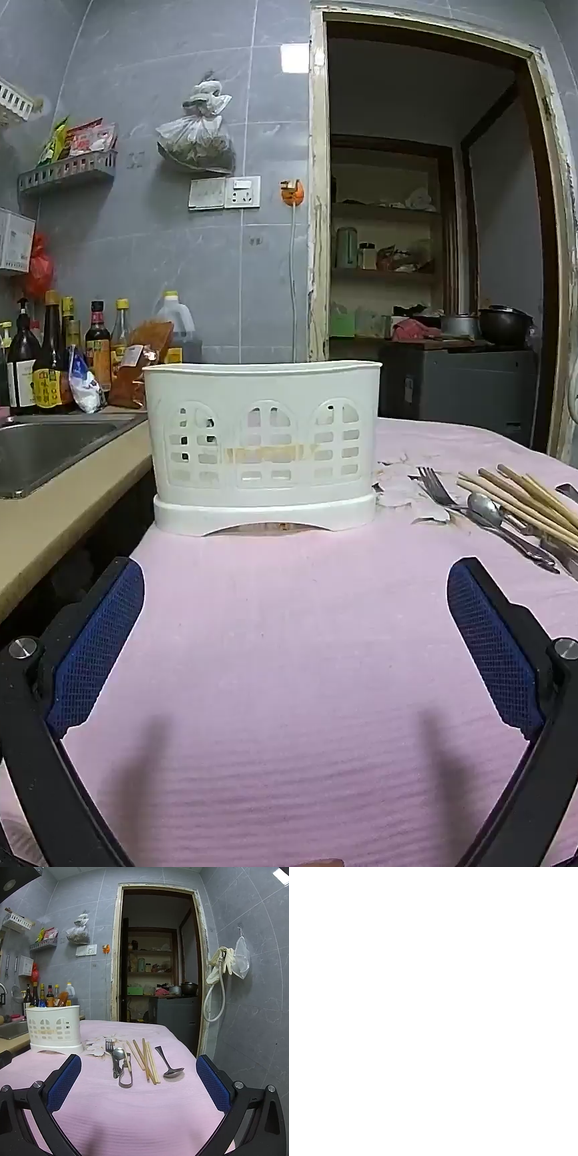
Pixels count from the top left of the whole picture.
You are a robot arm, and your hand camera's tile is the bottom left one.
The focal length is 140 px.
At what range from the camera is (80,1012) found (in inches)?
37.97

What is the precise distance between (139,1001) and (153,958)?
0.801 metres

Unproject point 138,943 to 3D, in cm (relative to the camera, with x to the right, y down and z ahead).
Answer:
(-9.9, -119.8, 219.6)

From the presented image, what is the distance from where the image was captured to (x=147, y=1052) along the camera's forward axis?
350 mm

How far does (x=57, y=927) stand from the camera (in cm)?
86.5

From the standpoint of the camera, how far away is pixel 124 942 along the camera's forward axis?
5.416 ft

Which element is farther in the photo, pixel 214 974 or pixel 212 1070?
pixel 214 974

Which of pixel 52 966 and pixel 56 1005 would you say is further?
pixel 52 966

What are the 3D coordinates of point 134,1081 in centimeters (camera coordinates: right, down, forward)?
(-1.7, 12.8, 22.8)

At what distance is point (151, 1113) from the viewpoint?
14.6 centimetres

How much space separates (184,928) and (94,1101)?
2.248m

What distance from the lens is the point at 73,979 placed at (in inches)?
36.70

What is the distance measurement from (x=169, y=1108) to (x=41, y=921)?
5.164 feet

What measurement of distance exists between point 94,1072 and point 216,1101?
0.241 meters

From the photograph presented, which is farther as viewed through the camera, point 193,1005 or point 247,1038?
point 193,1005

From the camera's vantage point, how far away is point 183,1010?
1.376 meters

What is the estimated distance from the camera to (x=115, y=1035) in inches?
20.04
